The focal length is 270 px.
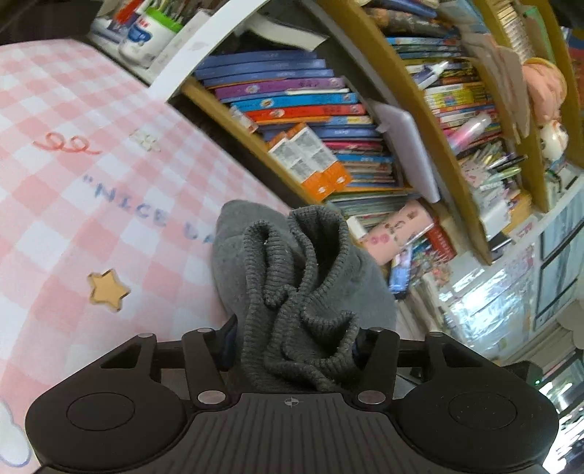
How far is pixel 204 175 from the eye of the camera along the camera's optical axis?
0.30m

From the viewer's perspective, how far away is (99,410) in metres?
0.05

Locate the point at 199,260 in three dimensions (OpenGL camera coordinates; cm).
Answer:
(-7.2, -0.7, -20.2)

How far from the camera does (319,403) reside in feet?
0.20

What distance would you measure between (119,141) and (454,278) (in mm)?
916

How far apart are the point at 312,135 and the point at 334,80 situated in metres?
0.13

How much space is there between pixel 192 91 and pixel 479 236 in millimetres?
767

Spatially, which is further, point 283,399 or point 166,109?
point 166,109

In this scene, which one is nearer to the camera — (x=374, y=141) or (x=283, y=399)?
(x=283, y=399)

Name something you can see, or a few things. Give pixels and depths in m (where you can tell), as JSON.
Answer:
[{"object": "wooden bookshelf", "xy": [329, 128], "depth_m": 0.485}, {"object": "pink checked table mat", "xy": [73, 204], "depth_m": 0.128}, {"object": "grey sweatshirt", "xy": [292, 277]}]

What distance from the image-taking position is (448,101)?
1.502 feet

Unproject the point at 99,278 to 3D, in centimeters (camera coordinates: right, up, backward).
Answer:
(-10.5, -1.5, -12.0)

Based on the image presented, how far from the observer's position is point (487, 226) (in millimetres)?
586

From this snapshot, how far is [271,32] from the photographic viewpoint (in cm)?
32.4

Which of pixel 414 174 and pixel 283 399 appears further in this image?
pixel 414 174

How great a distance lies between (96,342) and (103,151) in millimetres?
160

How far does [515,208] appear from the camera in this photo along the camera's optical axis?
632 mm

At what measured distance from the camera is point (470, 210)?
1.868 feet
